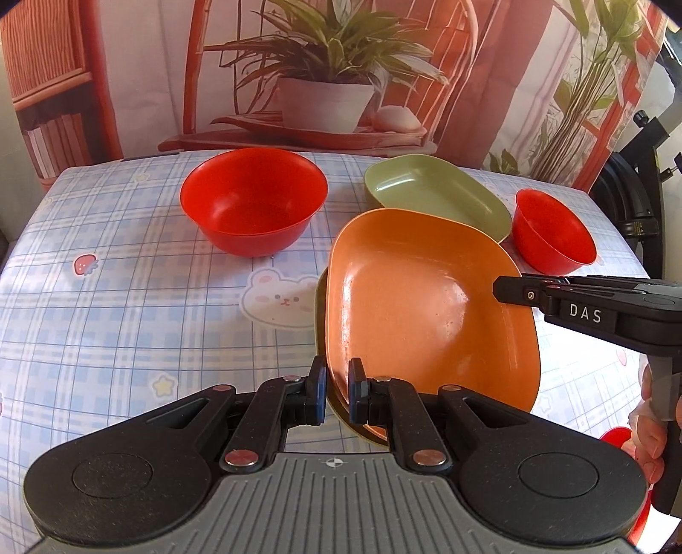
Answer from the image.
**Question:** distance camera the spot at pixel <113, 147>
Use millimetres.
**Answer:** The depth is 375 millimeters.

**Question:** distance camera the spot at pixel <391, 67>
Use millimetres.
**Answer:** The depth is 377 millimeters.

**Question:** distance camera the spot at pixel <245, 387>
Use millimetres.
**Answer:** The depth is 194 millimeters.

